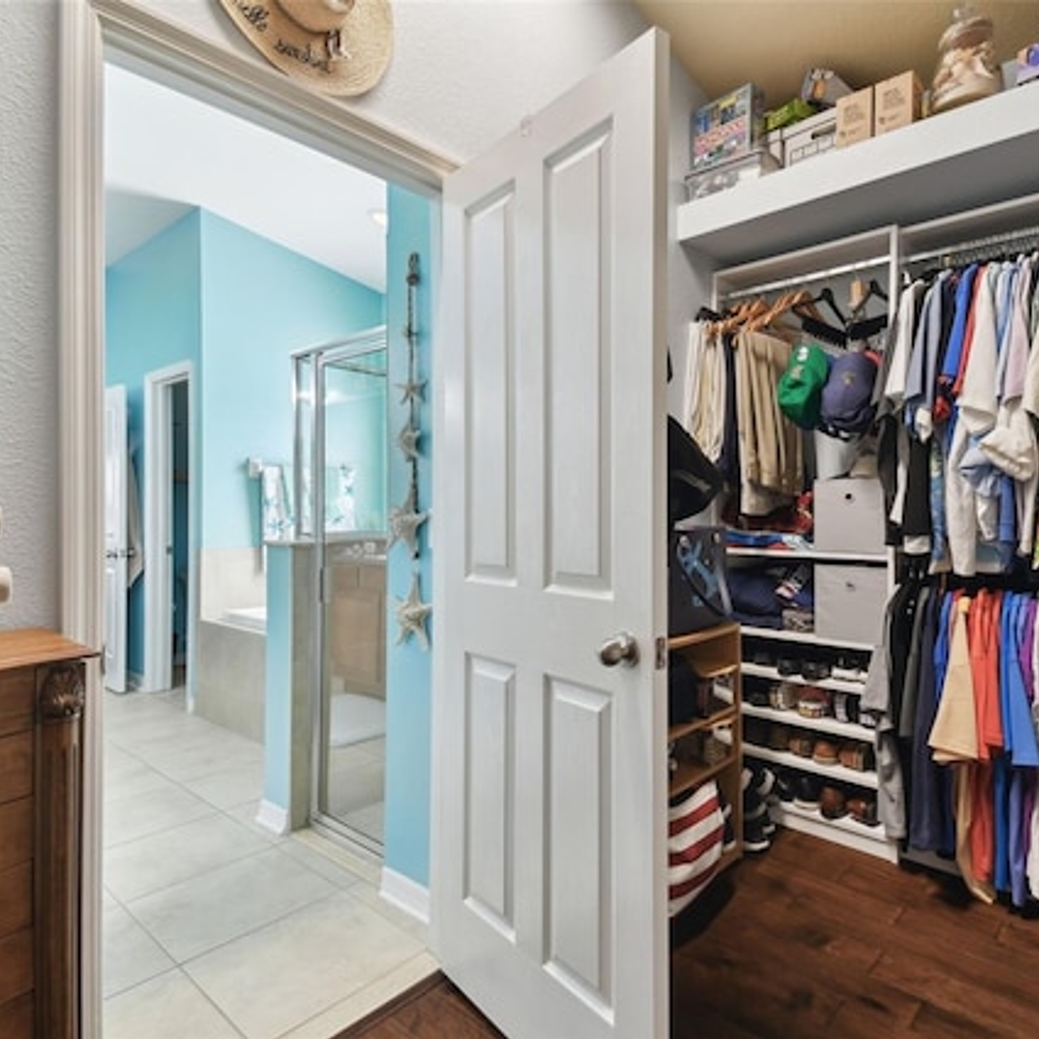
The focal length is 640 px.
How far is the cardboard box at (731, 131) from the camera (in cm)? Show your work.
Edge pixels: (751, 83), (693, 169)
Physical span ≈ 40.1 cm
Span in pixels = √((751 - 693)² + (169 - 83)²) = 104 px
Distance = focal length × physical span / span in pixels = 640 × 40.1 / 104 = 246.8 cm
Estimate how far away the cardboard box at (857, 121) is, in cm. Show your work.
Edge pixels: (854, 92), (854, 144)
Physical span ≈ 17.0 cm
Span in pixels = 144 - 92 = 52 px
Distance = focal length × physical span / span in pixels = 640 × 17.0 / 52 = 209.2 cm
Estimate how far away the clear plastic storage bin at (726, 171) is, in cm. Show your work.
Edge pixels: (684, 190), (777, 158)
Physical span ≈ 37.0 cm
Span in pixels = √((777 - 684)² + (190 - 158)²) = 98 px
Distance = focal length × physical span / span in pixels = 640 × 37.0 / 98 = 241.6 cm
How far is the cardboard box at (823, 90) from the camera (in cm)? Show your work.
Edge pixels: (806, 73), (836, 104)
Physical span ≈ 15.5 cm
Span in pixels = √((836 - 806)² + (104 - 73)²) = 43 px
Distance = focal length × physical span / span in pixels = 640 × 15.5 / 43 = 230.7 cm
